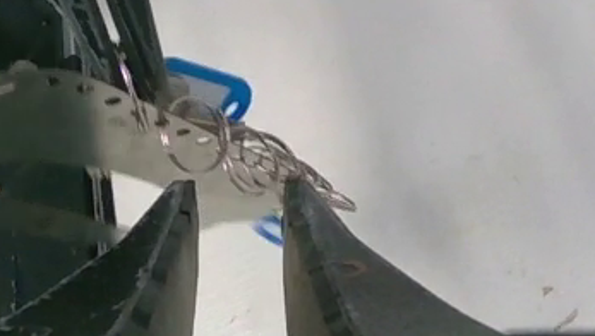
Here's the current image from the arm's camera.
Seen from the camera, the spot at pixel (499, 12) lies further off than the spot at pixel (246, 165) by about 211 millimetres.
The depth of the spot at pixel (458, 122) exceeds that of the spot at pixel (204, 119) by 208 millimetres.
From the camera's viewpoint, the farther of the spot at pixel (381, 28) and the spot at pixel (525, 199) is the spot at pixel (381, 28).
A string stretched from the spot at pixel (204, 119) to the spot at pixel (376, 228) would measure 221 millimetres.
